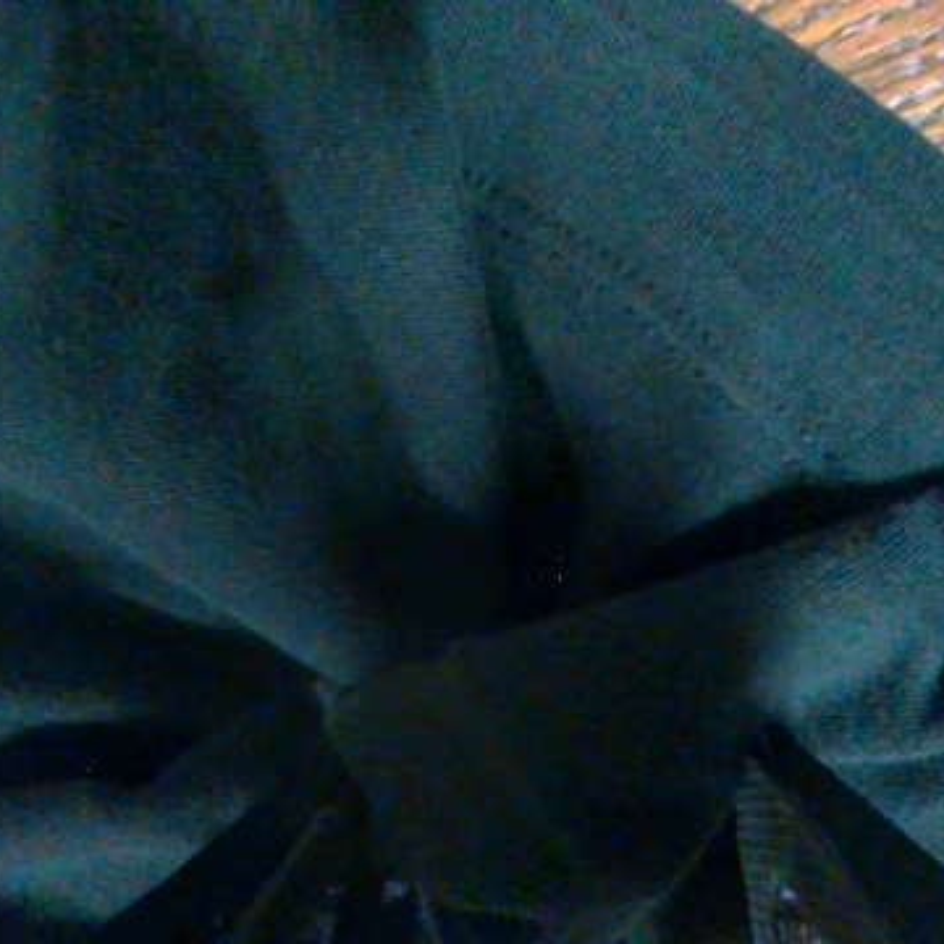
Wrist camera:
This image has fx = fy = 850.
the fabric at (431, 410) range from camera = 4 inches.
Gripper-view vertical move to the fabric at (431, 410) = Up.
